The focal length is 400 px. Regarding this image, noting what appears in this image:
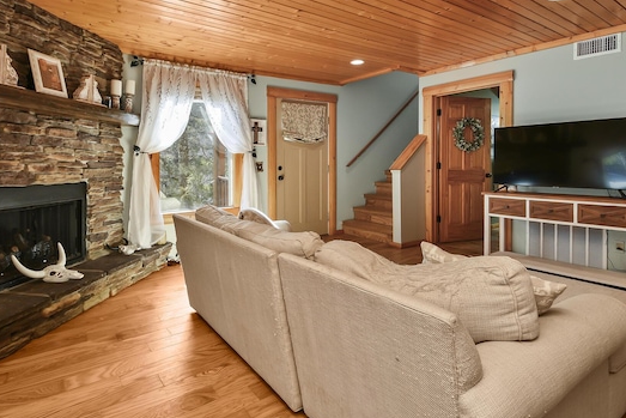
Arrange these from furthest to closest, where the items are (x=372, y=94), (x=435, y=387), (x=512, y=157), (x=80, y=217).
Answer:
1. (x=372, y=94)
2. (x=512, y=157)
3. (x=80, y=217)
4. (x=435, y=387)

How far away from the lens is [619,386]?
1.69 m

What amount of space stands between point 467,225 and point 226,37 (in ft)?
12.9

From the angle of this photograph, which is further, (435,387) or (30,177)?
(30,177)

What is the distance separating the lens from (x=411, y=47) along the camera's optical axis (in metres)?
4.11

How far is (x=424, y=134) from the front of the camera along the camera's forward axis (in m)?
5.33

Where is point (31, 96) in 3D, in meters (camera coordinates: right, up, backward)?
(-1.92, 0.77, -2.63)

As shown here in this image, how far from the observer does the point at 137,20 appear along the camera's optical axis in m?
3.19

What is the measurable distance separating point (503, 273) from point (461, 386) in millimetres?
340

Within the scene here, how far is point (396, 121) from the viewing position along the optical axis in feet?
21.8

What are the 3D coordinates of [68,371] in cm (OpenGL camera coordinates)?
(-133, -89, -214)

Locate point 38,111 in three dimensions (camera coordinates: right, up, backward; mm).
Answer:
(-2048, 725, -2883)

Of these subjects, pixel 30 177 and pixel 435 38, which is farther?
pixel 435 38

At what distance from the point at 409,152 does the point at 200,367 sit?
12.6ft

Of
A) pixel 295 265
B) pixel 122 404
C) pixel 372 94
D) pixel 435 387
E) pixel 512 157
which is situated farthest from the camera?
pixel 372 94

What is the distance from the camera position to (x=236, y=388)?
2.03m

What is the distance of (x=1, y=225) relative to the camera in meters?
2.82

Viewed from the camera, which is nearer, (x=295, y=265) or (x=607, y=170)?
(x=295, y=265)

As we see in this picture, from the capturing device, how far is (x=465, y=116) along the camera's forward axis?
545cm

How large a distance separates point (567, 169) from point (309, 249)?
10.8 ft

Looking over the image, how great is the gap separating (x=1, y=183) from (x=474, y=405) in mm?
3073

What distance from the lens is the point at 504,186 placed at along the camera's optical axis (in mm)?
4414

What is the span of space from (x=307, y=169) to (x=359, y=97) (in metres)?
1.47
